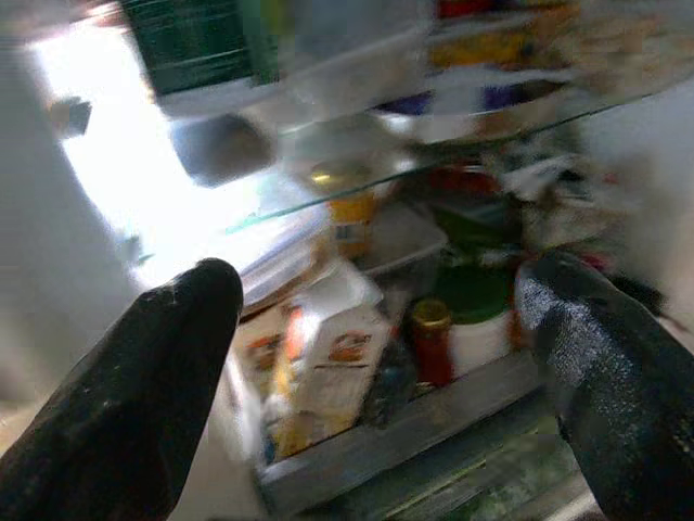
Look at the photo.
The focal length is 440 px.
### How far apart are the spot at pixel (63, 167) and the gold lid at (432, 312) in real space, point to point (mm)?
331 millimeters

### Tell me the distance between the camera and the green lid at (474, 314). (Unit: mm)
454 millimeters

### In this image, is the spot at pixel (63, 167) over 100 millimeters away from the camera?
yes

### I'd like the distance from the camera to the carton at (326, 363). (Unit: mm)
382 millimeters

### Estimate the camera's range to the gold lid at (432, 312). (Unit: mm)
437 millimeters

